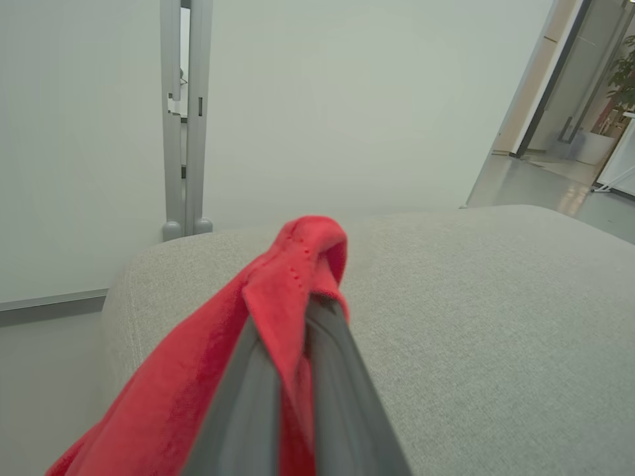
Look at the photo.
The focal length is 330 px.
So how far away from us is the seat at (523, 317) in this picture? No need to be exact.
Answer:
Depth: 0.39 metres.
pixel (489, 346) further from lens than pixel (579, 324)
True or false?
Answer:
False
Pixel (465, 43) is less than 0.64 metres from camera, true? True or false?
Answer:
False
